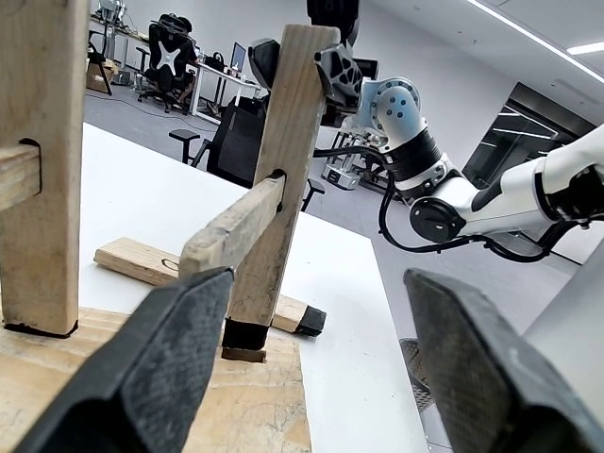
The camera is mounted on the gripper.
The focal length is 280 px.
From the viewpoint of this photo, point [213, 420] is 19 cm away.
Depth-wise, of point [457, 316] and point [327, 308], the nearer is point [457, 316].
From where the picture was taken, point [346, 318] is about 37 cm away.
